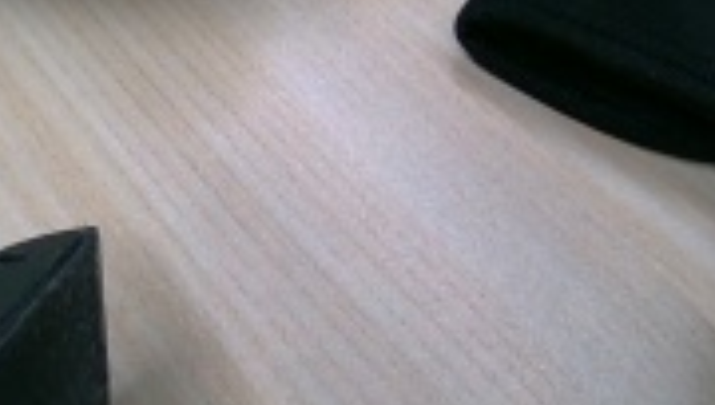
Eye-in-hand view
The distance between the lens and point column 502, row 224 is 5 inches.
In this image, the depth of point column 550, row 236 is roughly 5 inches.
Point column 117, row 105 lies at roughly 5 inches from the camera.
